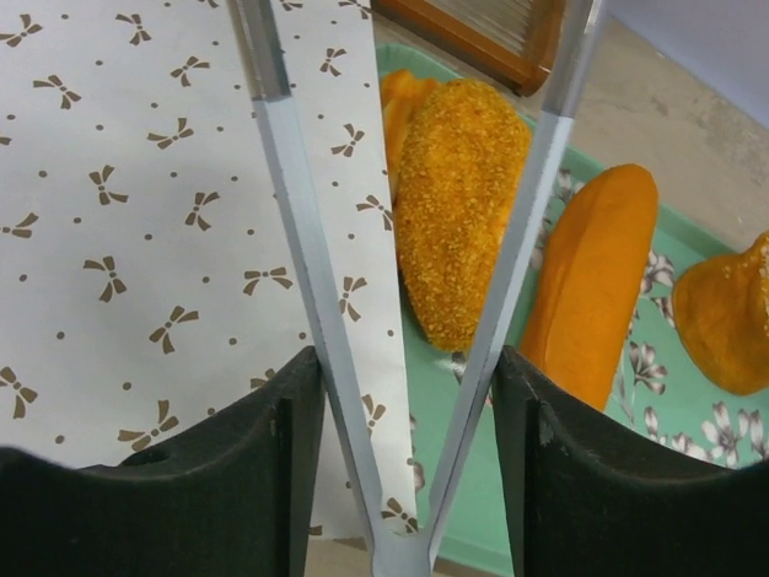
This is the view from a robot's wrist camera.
Question: How far must I translate sideways so my jaws align with the bow-printed paper bag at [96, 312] in inches? Use a full sentence.
Answer: The sideways correction needed to align the end effector with the bow-printed paper bag is 4 inches to the left.

Question: How far ahead of the fingertips, along the approach axis, is the bow-printed paper bag in inches? Use a full sentence.
Answer: The approach-axis offset between the TCP and the bow-printed paper bag is 1 inch.

